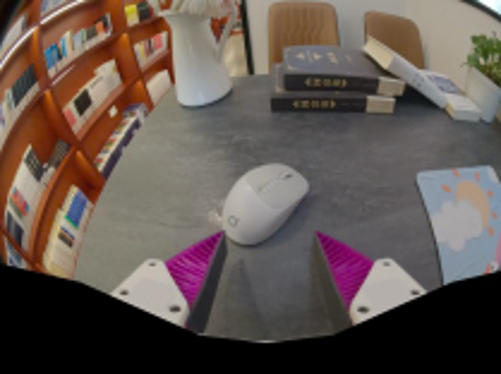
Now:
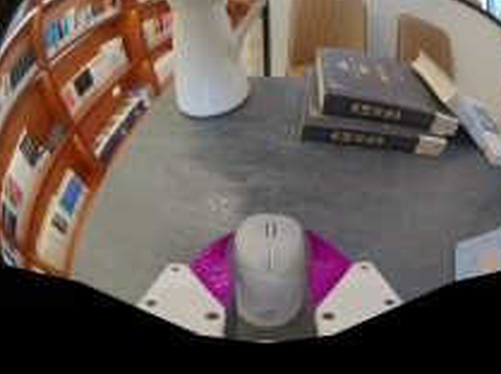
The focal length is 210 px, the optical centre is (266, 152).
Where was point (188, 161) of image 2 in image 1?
[189, 134]
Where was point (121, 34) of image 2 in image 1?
[114, 57]
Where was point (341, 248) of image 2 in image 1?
[304, 172]
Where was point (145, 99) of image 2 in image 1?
[140, 117]
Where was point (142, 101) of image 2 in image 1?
[138, 120]
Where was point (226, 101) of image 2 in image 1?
[215, 92]
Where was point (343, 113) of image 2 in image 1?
[301, 88]
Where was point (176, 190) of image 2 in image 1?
[180, 152]
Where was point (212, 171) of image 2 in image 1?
[207, 137]
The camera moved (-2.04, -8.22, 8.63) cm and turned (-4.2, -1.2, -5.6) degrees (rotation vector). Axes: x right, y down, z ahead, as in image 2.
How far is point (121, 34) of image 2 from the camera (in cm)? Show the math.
Match in image 1: (114, 57)
Lens distortion: too large to triangulate
Estimated depth ~ 112.3 cm
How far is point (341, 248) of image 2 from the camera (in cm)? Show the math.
Match in image 1: (304, 172)
Lens distortion: too large to triangulate
Estimated depth ~ 18.1 cm
